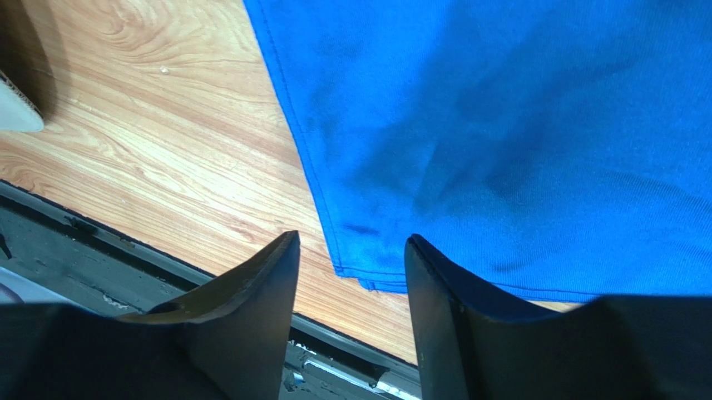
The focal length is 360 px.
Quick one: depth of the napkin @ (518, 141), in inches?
4.9 inches.
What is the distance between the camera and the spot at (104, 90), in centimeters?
18.0 centimeters.
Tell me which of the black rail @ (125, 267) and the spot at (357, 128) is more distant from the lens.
The black rail @ (125, 267).
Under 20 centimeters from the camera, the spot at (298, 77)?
Yes.
